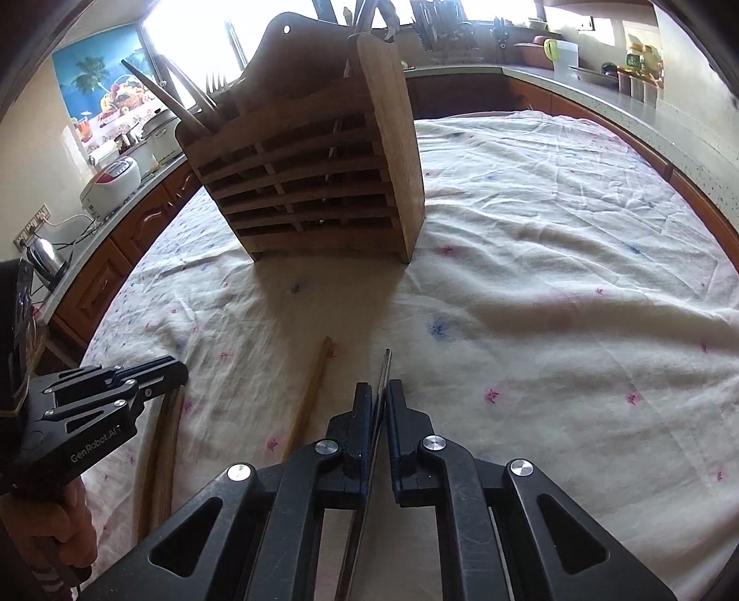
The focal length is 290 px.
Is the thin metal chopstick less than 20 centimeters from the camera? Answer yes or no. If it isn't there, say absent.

Yes

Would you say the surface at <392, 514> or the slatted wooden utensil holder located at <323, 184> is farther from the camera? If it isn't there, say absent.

The slatted wooden utensil holder located at <323, 184>

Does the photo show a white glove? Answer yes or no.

No

